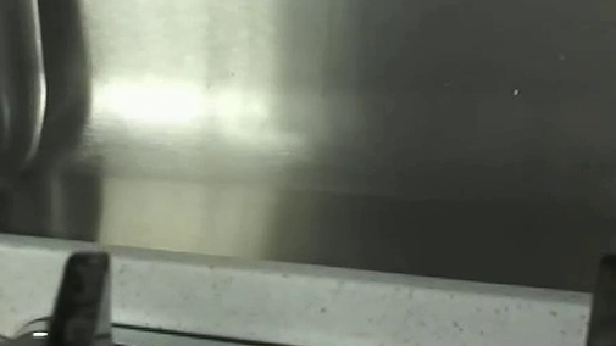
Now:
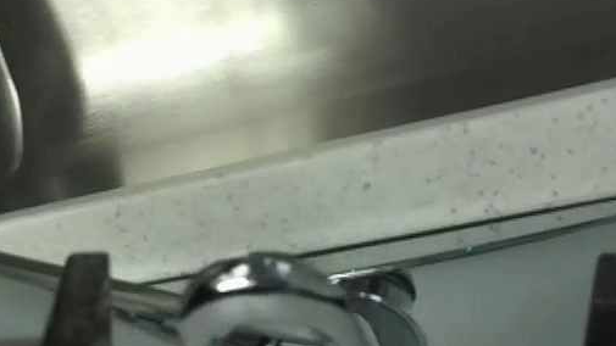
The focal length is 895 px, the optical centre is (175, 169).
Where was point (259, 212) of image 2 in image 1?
[234, 303]
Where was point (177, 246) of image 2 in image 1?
[160, 307]
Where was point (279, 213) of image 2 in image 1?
[250, 309]
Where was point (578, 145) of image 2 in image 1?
[488, 330]
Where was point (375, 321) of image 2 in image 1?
out of view
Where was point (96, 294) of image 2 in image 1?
on the gripper
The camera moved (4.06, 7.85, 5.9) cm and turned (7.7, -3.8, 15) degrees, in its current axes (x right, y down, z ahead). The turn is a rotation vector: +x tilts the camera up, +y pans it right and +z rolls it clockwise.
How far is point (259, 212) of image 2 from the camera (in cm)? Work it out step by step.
Same point in image 1: (234, 303)
Lens distortion: small
Corrected for the turn = (234, 303) rotated by (-7.7, 3.8, -15) degrees = (346, 401)
Disparity in y = 401 - 212 = 189 px
Pixels from centre = 401 - 169 = 232 px
Depth = (focal length * move down - pixels from centre * move ahead) / disparity = (895 * 7.85 - 232 * 5.9) / 189 = (7025.75 - 1368.8) / 189 = 5656.95 / 189 = 29.9 cm
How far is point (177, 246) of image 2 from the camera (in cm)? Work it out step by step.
Same point in image 1: (160, 307)
Lens distortion: small
Corrected for the turn = (160, 307) rotated by (-7.7, 3.8, -15) degrees = (273, 424)
Disparity in y = 424 - 246 = 178 px
Pixels from centre = 424 - 169 = 255 px
Depth = (focal length * move down - pixels from centre * move ahead) / disparity = (895 * 7.85 - 255 * 5.9) / 178 = (7025.75 - 1504.5) / 178 = 5521.25 / 178 = 31.0 cm
